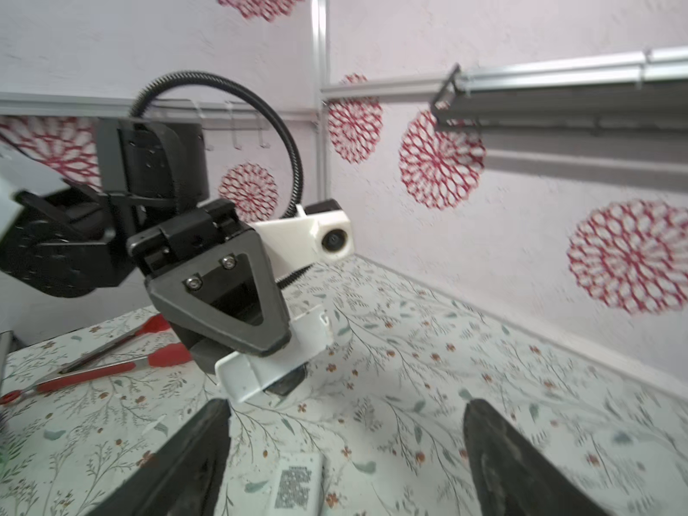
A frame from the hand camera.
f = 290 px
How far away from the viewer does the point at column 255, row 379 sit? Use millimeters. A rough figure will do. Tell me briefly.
Roughly 134 millimetres.
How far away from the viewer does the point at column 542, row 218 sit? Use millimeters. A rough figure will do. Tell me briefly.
Roughly 522 millimetres.
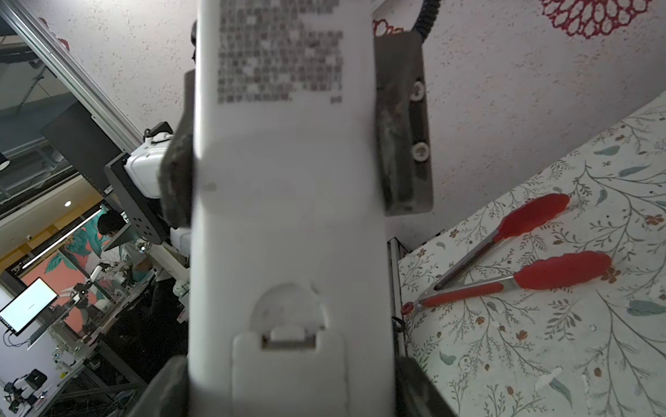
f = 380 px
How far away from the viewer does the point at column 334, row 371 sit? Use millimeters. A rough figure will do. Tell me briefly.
Roughly 84 millimetres.
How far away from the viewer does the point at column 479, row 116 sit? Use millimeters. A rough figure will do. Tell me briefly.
Roughly 673 millimetres.
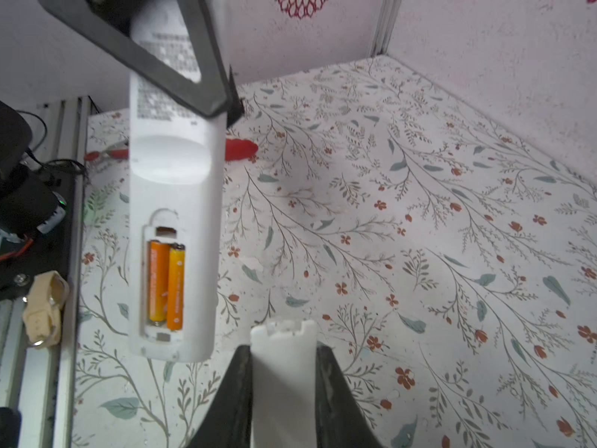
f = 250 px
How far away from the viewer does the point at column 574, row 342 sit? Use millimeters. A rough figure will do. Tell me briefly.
Roughly 270 millimetres.
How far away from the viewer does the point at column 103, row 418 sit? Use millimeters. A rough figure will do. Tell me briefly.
Roughly 205 millimetres.
